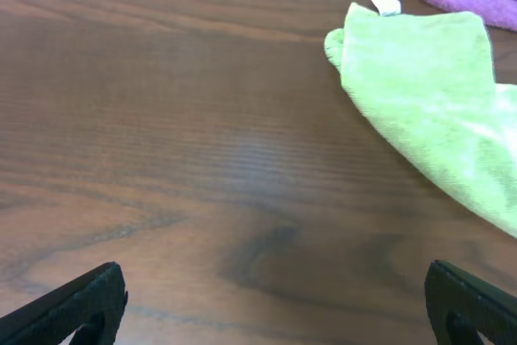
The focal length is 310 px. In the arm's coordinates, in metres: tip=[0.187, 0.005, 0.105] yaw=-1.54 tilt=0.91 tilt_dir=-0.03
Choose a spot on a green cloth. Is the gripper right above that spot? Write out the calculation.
Green cloth: at (457, 120)
Spot straight below the gripper: (255, 309)
Offset right in the image ≈ 0.159 m
Offset up in the image ≈ 0.142 m
Image right, in the arm's axes = (cos(yaw), sin(yaw)) = (cos(-1.54), sin(-1.54)) = (0.031, -1.000)
Image up, in the arm's axes = (-sin(yaw), cos(yaw)) = (1.000, 0.031)
Move = offset right × image right + offset up × image up = 0.159 × (0.031, -1.000) + 0.142 × (1.000, 0.031) = (0.147, -0.155) m
Goal = tip + move = (0.187, 0.005) + (0.147, -0.155) = (0.334, -0.150) m
Distance to move = √(0.147² + (-0.155)²) = 0.214 m
Lined up (within 0.02 m)? 0.214 ≥ 0.02, so no
